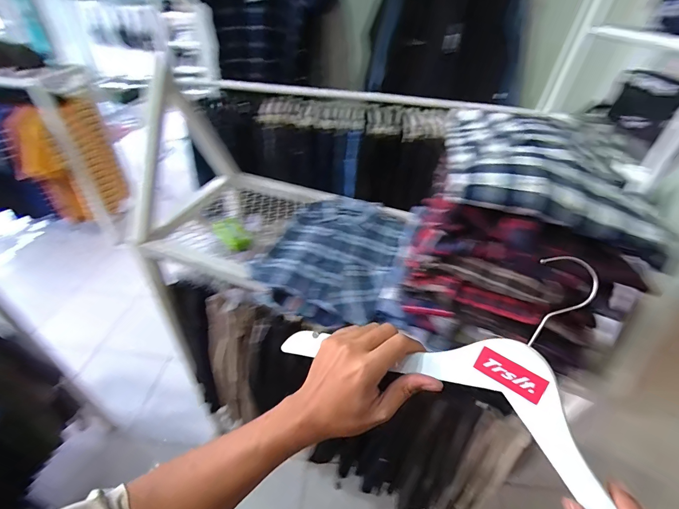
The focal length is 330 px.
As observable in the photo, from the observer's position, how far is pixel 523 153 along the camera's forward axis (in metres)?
0.437

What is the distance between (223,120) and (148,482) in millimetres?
1172

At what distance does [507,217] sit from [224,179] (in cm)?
85.2

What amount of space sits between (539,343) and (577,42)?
1307mm

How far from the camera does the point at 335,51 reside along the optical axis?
151.6 centimetres

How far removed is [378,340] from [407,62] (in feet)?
4.960

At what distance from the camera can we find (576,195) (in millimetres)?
372

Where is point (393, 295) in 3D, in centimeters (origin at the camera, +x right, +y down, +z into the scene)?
(10.1, 7.7, 61.3)

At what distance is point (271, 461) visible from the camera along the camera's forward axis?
31.8 centimetres

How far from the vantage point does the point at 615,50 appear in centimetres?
122.8

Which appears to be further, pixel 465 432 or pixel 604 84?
pixel 604 84

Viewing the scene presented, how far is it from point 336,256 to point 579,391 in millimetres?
476

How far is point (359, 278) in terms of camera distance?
648mm

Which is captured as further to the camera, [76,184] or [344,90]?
[76,184]

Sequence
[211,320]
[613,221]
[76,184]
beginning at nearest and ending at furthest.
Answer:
[613,221]
[211,320]
[76,184]

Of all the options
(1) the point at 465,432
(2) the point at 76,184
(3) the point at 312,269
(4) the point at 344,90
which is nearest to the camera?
(3) the point at 312,269

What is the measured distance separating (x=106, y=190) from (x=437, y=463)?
7.875 ft

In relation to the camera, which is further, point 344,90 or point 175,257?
point 344,90

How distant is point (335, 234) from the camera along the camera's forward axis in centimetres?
74.7

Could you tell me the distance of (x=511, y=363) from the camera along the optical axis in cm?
28.4

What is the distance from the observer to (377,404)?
1.025 ft

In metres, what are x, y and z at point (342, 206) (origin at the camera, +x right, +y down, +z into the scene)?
(0.008, -0.126, 0.858)

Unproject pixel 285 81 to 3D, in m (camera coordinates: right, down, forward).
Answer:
(-0.244, -0.779, 1.482)
